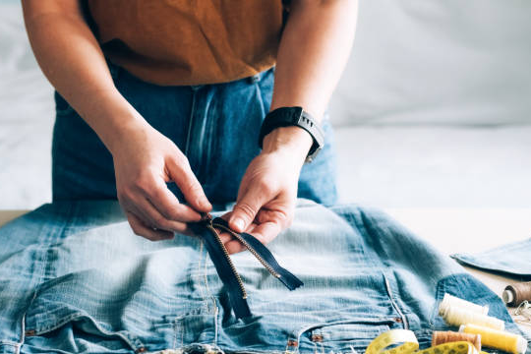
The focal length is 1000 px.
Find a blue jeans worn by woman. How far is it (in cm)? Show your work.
Position in the image: (192, 131)
Opposite edges: (54, 139), (331, 137)
Span in pixels = √((331 − 54)² + (139 − 137)²) = 277 px
True span ≈ 33.8 cm
Depth = focal length × true span ÷ span in pixels = 1000 × 33.8 ÷ 277 = 122.0 cm
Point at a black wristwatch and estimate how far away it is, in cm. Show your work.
Position in the image: (294, 121)
Opposite edges: (266, 115), (324, 139)
Span in pixels = √((324 − 266)² + (139 − 115)²) = 63 px
True span ≈ 6.8 cm
Depth = focal length × true span ÷ span in pixels = 1000 × 6.8 ÷ 63 = 107.9 cm
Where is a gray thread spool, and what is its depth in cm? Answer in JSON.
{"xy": [530, 292], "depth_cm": 102.8}
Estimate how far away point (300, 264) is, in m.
1.061
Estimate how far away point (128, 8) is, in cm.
116.4
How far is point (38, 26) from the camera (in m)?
1.133
